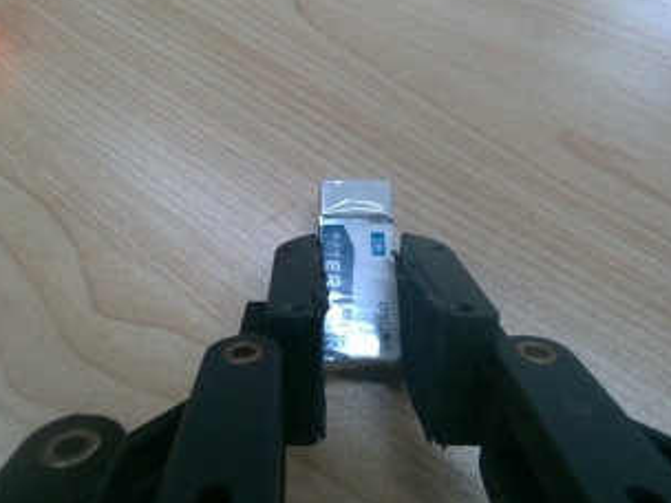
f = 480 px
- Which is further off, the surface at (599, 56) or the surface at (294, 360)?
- My answer is the surface at (599, 56).
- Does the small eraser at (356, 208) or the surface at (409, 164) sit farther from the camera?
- The surface at (409, 164) is deeper.
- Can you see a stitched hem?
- No
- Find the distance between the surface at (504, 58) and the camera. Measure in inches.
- About 6 in from the camera.
